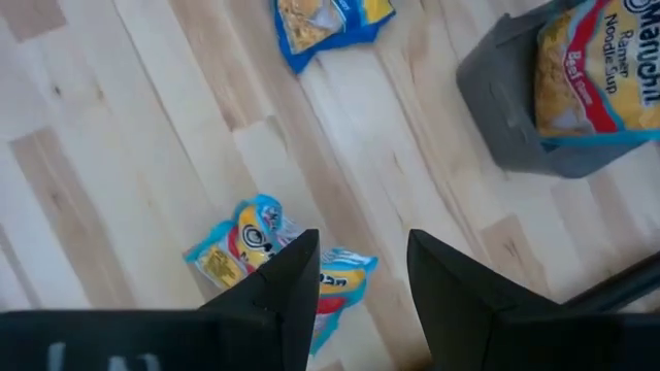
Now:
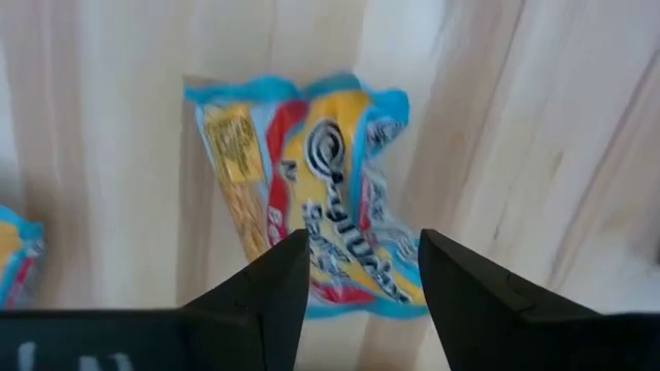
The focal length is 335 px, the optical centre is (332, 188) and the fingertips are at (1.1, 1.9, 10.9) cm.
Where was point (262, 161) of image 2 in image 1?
[236, 264]
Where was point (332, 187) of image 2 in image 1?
[264, 250]
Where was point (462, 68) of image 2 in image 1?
[309, 157]
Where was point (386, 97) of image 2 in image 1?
[258, 200]
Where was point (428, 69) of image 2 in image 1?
[294, 169]
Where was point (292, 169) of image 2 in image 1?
[245, 255]
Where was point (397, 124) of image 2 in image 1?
[273, 206]
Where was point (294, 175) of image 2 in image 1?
[247, 257]
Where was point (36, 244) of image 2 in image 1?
out of view
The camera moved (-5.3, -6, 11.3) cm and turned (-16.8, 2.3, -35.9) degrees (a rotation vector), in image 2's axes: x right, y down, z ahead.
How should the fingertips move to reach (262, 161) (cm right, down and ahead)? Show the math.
Match in image 1: (236, 264)
Lens distortion: small
Without the rotation = (236, 264) rotated by (16.8, -2.3, 35.9) degrees = (225, 95)
Disparity in y = 95 - 161 = -66 px
Pixels from centre = 95 - 188 = -93 px
Depth = (focal length * move down - pixels from centre * move ahead) / disparity = (335 * (-6) - (-93) * 11.3) / (-66) = (-2010 - (-1050.9)) / (-66) = -959.1 / (-66) = 14.5 cm
Right of the camera = (x - centre x) * depth / focal length = (262 - 332) * 14.5 / 335 = -3.0 cm
Down from the camera = (y - centre y) * depth / focal length = (161 - 188) * 14.5 / 335 = -1.2 cm
Offset = (right, down, depth) - fingertips = (-3.0, -1.2, 14.5) - (1.1, 1.9, 10.9) = (-4.1, -3.1, 3.6) cm
Between the fingers? no
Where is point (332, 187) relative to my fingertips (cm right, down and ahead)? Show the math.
Match in image 1: (264, 250)
Lens distortion: small
Without the rotation = (264, 250) rotated by (16.8, -2.3, 35.9) degrees = (256, 101)
Disparity in y = 101 - 187 = -86 px
Pixels from centre = 101 - 188 = -87 px
Depth = (focal length * move down - pixels from centre * move ahead) / disparity = (335 * (-6) - (-87) * 11.3) / (-86) = (-2010 - (-983.1)) / (-86) = -1026.9 / (-86) = 11.9 cm
Right of the camera = (x - centre x) * depth / focal length = (332 - 332) * 11.9 / 335 = 0.0 cm
Down from the camera = (y - centre y) * depth / focal length = (187 - 188) * 11.9 / 335 = 0.0 cm
Offset = (right, down, depth) - fingertips = (0.0, 0.0, 11.9) - (1.1, 1.9, 10.9) = (-1.1, -1.9, 1.0) cm
Between the fingers? no
